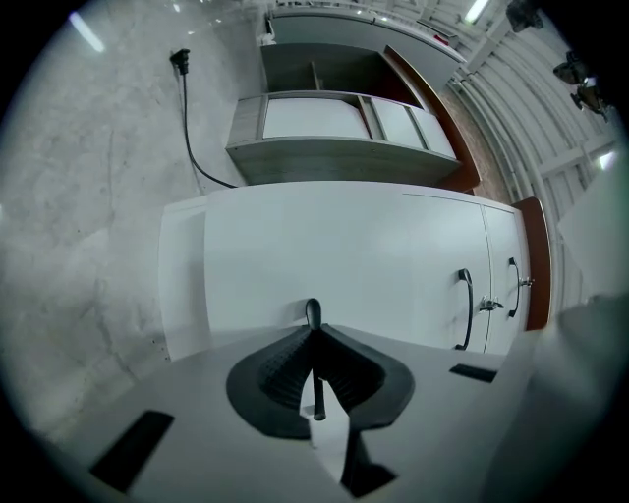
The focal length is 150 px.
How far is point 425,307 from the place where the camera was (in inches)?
5.28

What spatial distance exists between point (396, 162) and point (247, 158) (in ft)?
1.380

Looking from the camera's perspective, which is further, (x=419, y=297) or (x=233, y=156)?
(x=233, y=156)

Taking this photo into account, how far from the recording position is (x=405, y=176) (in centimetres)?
43.6

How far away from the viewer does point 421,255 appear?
5.51 inches

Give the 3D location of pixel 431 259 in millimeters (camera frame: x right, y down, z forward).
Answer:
(132, 7, 140)

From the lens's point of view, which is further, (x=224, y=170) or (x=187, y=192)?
(x=224, y=170)

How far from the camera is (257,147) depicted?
299 millimetres

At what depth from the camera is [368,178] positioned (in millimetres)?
461

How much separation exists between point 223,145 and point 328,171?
0.297 metres

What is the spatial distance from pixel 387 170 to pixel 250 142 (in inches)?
15.98

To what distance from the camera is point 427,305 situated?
0.135 metres

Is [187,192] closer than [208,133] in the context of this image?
Yes

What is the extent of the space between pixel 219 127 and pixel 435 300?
1.628 feet

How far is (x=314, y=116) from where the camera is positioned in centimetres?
30.7

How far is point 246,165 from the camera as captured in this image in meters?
0.354

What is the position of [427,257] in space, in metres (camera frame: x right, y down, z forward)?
(0.125, 0.005, 0.140)
